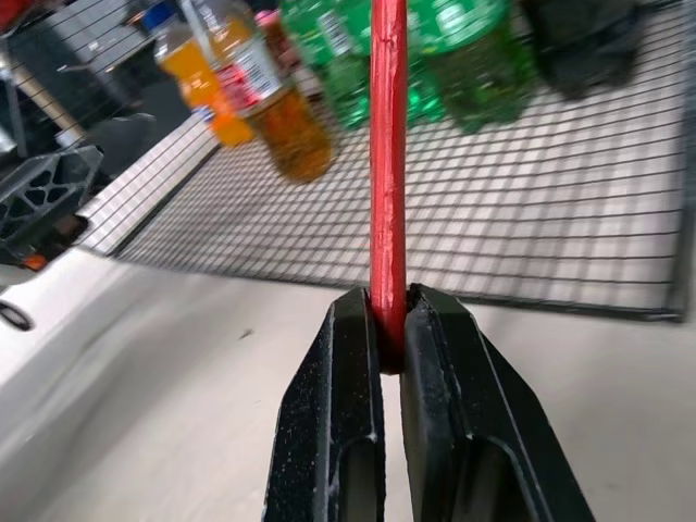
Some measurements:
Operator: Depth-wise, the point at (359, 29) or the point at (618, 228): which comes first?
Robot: the point at (618, 228)
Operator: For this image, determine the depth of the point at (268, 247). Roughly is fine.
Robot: 325 millimetres
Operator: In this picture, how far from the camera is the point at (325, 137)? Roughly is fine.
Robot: 359 millimetres
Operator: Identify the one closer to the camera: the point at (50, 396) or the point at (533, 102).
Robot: the point at (533, 102)
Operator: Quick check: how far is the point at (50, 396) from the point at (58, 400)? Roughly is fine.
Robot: 15 millimetres
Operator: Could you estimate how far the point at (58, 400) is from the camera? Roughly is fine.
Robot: 326 millimetres
